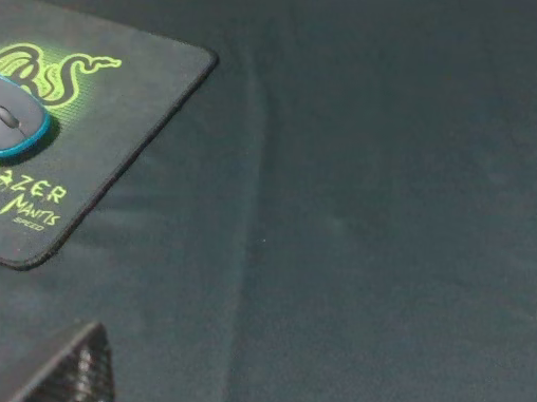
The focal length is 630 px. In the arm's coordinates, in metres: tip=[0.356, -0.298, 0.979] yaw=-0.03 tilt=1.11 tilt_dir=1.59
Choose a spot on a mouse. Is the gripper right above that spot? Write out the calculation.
Mouse: pixel (21, 116)
Where the gripper would land: below the picture
Error right in the picture ~ -0.251 m
Error up in the picture ~ 0.307 m
Picture right, in the arm's axes = (cos(yaw), sin(yaw)) = (cos(-0.03), sin(-0.03)) = (1.000, -0.030)
Picture up, in the arm's axes = (-sin(yaw), cos(yaw)) = (0.030, 1.000)
Move = error right * picture right + error up * picture up = -0.251 * (1.000, -0.030) + 0.307 * (0.030, 1.000) = (-0.242, 0.315) m
Target = tip + move = (0.356, -0.298) + (-0.242, 0.315) = (0.114, 0.017) m
Distance to move = sqrt((-0.242)**2 + 0.315**2) = 0.397 m
Lined up (within 0.02 m)? 0.397 >= 0.02, so no
